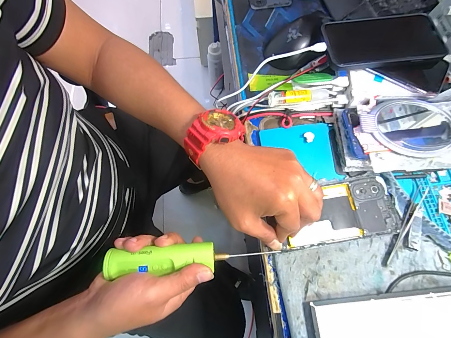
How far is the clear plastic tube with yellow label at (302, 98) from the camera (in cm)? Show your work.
Edges: (267, 98), (329, 98)
Physical span across the line of sight: about 8.8 cm
Span in pixels = 329 - 267 = 62 px
Focal length: about 240 px
Depth = focal length * physical span / span in pixels = 240 * 8.8 / 62 = 34.1 cm
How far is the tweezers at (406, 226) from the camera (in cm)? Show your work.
Edges: (424, 186), (384, 266)
Physical span across the line of sight: about 11.3 cm
Span in pixels = sqrt((424 - 384)^2 + (266 - 186)^2) = 89 px
Depth = focal length * physical span / span in pixels = 240 * 11.3 / 89 = 30.5 cm
